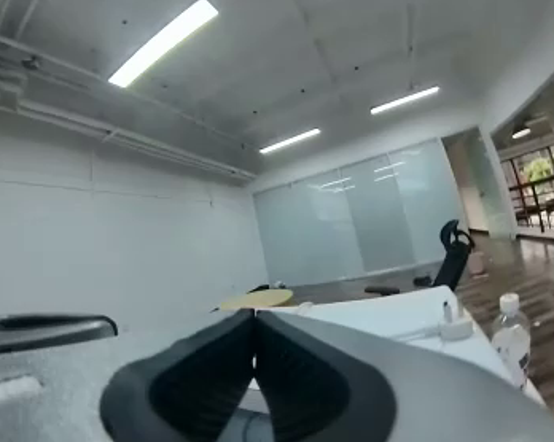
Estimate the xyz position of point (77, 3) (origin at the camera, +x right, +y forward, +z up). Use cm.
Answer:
(-186.1, 126.4, 202.4)

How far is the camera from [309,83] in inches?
146.53

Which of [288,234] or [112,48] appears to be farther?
[288,234]

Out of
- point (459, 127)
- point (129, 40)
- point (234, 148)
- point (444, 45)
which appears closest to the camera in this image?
point (129, 40)

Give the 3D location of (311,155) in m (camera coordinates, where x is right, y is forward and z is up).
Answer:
(0.765, 5.130, 1.436)

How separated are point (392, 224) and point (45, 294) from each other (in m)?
5.34

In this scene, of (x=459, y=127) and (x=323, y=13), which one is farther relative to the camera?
(x=459, y=127)

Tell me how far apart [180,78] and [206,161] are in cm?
143.0

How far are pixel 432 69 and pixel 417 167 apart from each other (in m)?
1.90

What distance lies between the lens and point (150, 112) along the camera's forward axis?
310.9 cm

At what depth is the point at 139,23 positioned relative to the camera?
70.18 inches

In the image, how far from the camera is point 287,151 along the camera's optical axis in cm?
534.6

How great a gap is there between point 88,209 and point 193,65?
7.640ft

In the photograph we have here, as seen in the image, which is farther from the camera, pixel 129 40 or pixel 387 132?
pixel 387 132

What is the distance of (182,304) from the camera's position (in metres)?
3.35

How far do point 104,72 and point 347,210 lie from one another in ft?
15.70

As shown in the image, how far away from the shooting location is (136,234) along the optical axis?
2.92m

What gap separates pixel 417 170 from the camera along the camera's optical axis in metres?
4.27

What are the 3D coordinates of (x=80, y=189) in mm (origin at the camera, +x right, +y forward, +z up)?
(-2338, 2316, 322)

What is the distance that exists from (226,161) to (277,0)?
10.514ft

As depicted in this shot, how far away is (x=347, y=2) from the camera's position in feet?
7.13

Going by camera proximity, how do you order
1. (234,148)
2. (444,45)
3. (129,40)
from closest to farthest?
(129,40), (444,45), (234,148)

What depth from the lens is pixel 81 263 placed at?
7.227 ft
